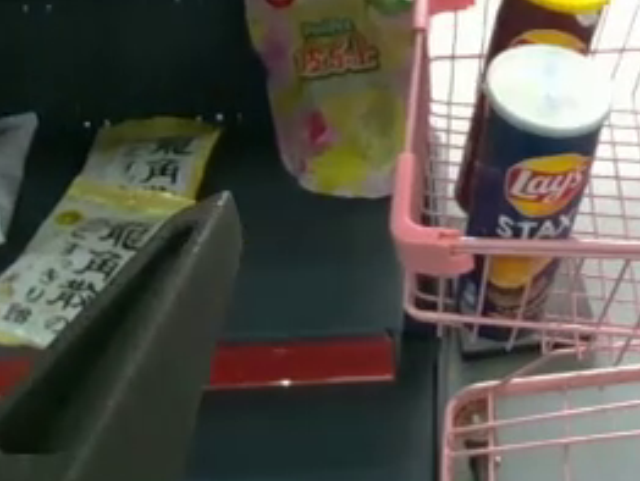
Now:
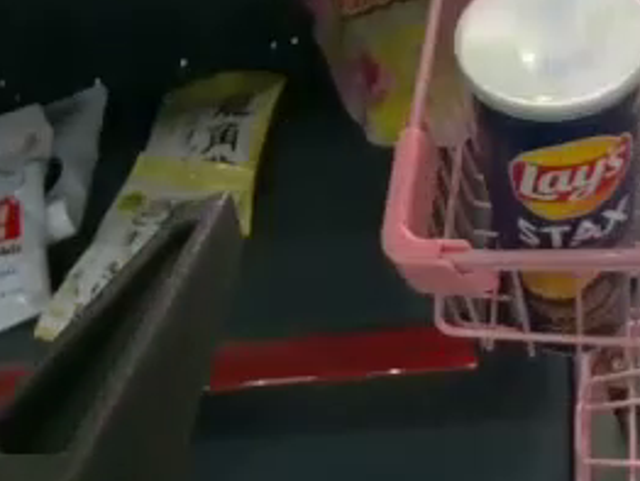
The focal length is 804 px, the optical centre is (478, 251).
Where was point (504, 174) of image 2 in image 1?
[497, 180]
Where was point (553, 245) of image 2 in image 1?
[521, 237]
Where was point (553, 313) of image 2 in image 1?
[499, 302]
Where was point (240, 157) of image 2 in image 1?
[180, 188]
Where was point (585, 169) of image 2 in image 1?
[560, 178]
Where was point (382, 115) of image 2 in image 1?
[323, 163]
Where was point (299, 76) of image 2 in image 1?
[234, 128]
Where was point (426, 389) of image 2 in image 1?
[299, 434]
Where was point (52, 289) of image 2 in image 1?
out of view
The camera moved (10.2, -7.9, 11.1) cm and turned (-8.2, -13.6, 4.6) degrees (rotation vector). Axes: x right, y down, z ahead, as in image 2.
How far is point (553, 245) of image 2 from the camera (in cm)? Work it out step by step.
Same point in image 1: (521, 237)
Lens distortion: small
Corrected for the turn = (521, 237) rotated by (8.2, 13.6, -4.6) degrees = (715, 106)
Shift in x = 715 - 553 = 162 px
Pixels from centre = 715 - 478 = 237 px
Depth = (focal length * move right - pixels from centre * move ahead) / shift = (804 * 10.2 - 237 * 11.1) / 162 = (8200.8 - 2630.7) / 162 = 5570.1 / 162 = 34.4 cm
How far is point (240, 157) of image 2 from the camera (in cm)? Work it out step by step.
Same point in image 1: (180, 188)
Lens distortion: small
Corrected for the turn = (180, 188) rotated by (8.2, 13.6, -4.6) degrees = (371, 93)
Shift in x = 371 - 240 = 131 px
Pixels from centre = 371 - 478 = -107 px
Depth = (focal length * move right - pixels from centre * move ahead) / shift = (804 * 10.2 - (-107) * 11.1) / 131 = (8200.8 - (-1187.7)) / 131 = 9388.5 / 131 = 71.7 cm
